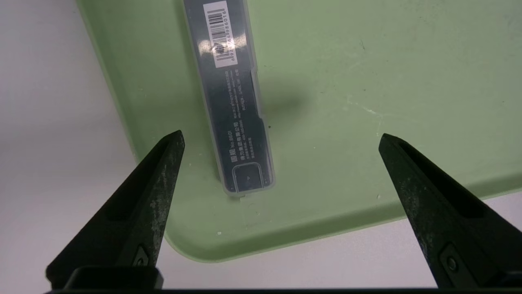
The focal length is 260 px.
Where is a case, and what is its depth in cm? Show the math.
Location: (232, 102)
Edge pixels: (204, 98), (257, 89)
Size in the image = √((257 − 204)² + (98 − 89)²) = 54 px
Physical size ≈ 3.2 cm
Distance = focal length × physical size ÷ size in the image = 260 × 3.2 ÷ 54 = 15.4 cm
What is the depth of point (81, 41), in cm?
15.9
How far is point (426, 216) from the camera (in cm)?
8.8
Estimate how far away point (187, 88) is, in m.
0.168
